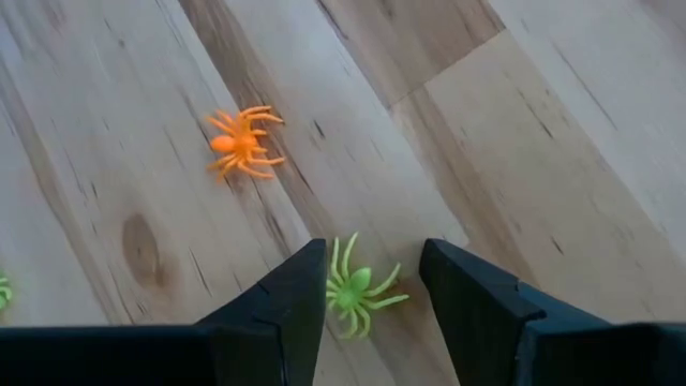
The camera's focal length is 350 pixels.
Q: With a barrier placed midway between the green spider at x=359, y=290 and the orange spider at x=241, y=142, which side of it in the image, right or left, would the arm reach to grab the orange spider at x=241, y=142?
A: Left.
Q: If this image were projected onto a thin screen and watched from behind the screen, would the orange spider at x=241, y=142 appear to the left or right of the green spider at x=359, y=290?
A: Right.
